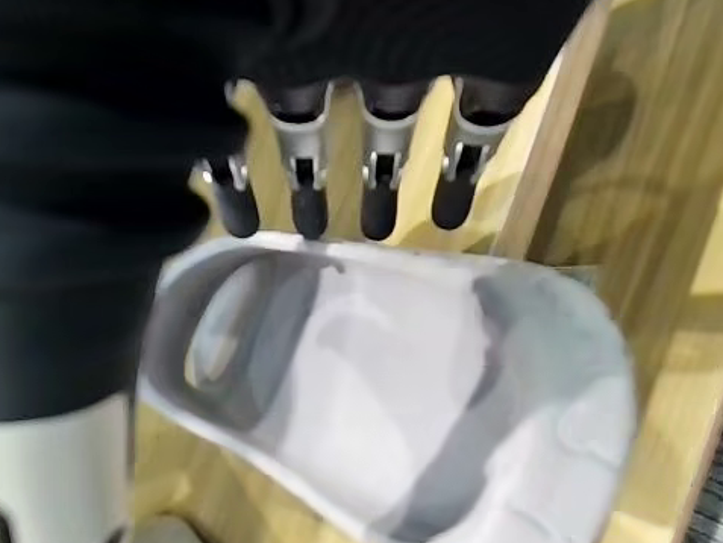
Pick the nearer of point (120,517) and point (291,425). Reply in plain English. That would be point (120,517).
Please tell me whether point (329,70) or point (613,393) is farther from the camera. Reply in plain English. Point (613,393), it's more distant.
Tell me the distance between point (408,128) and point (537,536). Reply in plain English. My estimate is 10.1 centimetres.
